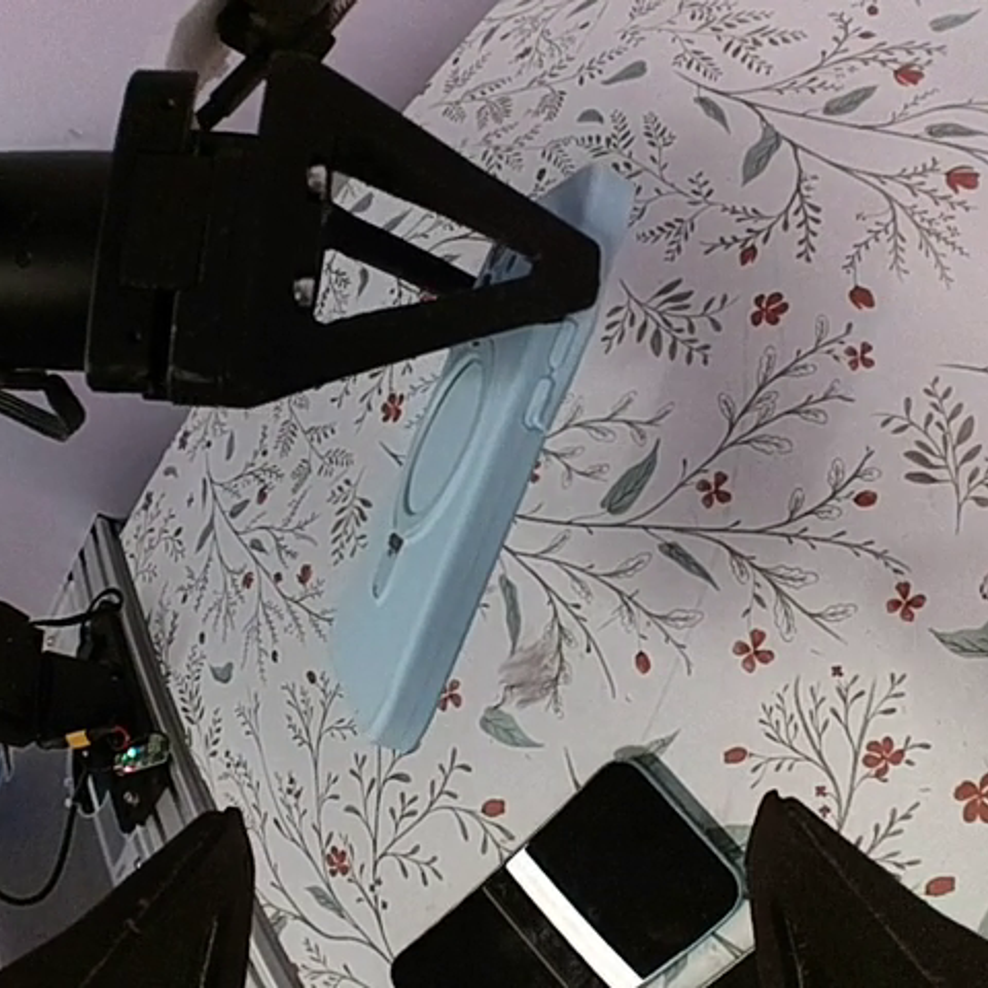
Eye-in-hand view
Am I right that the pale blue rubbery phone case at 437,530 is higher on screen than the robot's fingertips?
Yes
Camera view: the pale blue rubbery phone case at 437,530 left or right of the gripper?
Left
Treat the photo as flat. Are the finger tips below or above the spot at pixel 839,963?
Above
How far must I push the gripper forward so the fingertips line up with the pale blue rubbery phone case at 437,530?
8.1 centimeters
